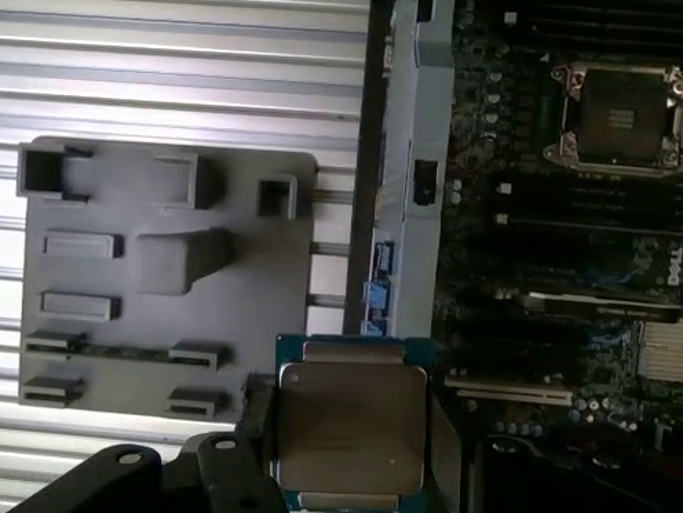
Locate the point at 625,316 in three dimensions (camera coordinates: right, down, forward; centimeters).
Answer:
(16.6, 3.5, 32.8)

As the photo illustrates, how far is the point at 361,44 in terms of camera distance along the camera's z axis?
1.318ft

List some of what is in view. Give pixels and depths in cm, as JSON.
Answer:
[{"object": "cpu", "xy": [353, 424], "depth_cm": 15.9}, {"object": "grey fixture plate", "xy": [164, 282], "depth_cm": 26.8}]

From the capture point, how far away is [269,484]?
0.10 meters

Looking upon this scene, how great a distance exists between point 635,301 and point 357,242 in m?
0.18

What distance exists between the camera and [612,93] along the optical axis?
1.260 ft

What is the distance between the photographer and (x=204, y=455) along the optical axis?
0.11 metres

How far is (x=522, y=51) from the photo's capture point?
0.38m

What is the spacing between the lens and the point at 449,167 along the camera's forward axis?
385 mm

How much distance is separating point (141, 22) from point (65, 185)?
0.14 meters

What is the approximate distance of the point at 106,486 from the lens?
91 mm

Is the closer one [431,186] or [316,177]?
[431,186]

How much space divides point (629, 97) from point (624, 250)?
0.11m

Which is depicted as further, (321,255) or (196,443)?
(321,255)

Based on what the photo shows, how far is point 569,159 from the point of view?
1.270 ft

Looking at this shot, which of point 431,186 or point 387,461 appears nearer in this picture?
point 387,461

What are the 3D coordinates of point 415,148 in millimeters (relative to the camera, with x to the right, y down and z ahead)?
(32, -47, 237)

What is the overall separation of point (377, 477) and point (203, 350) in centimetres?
25.9
